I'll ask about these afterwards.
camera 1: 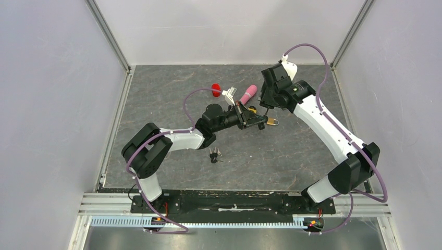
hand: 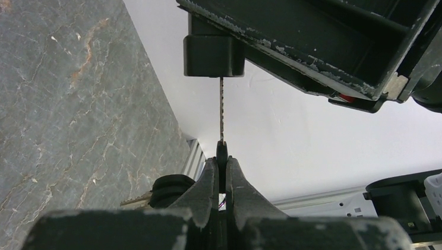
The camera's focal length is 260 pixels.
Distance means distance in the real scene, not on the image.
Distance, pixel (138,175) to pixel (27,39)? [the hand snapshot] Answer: Approximately 24 cm
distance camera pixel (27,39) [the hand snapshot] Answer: Approximately 29 cm
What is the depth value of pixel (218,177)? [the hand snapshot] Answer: Approximately 11 cm
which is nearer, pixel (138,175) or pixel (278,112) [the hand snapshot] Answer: Pixel (138,175)
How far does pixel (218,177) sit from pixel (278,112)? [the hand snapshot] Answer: Approximately 56 cm
